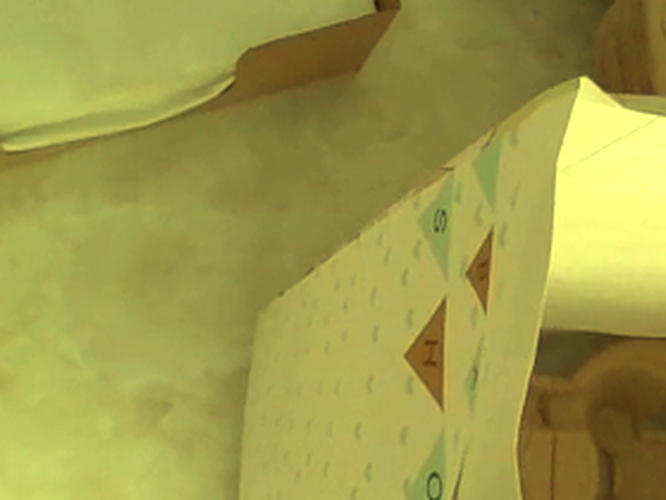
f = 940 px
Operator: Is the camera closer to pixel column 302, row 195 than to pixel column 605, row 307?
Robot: no
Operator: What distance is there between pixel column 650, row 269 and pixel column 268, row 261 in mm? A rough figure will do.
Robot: About 176 mm, straight-line.
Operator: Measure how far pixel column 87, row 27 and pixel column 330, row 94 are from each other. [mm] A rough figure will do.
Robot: ~102 mm
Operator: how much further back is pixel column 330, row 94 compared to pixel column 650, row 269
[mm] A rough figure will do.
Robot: Around 159 mm, I think.
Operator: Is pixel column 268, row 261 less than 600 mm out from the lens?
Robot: yes
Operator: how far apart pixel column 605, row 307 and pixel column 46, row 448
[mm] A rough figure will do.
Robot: Around 202 mm, point to point.
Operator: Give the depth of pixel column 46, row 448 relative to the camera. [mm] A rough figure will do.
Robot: Roughly 344 mm from the viewpoint.
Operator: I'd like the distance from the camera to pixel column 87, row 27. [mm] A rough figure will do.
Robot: Looks like 329 mm.
